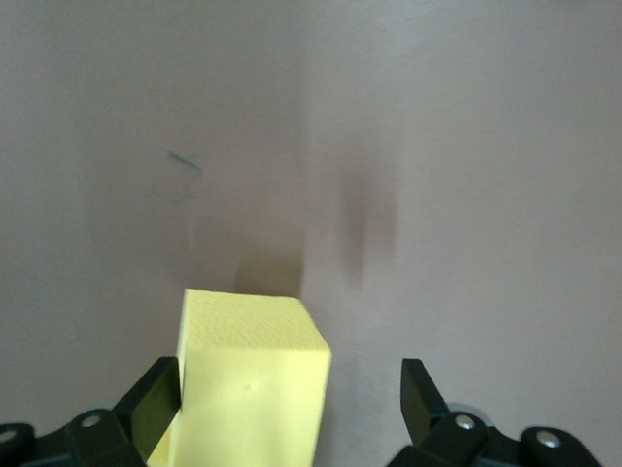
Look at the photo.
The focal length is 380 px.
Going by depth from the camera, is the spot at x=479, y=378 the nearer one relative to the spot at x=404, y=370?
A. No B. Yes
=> A
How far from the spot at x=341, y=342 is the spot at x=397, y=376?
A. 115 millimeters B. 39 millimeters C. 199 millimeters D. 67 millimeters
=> B
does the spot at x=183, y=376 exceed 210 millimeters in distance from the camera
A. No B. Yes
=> A
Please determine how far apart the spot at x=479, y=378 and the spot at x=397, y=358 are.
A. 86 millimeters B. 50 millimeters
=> B
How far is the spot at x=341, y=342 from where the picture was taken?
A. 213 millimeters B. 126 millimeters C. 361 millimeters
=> A
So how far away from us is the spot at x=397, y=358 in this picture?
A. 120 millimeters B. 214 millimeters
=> B
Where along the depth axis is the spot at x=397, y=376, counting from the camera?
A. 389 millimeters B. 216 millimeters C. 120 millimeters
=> B
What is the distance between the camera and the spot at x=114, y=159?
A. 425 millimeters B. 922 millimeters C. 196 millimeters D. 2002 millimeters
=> C
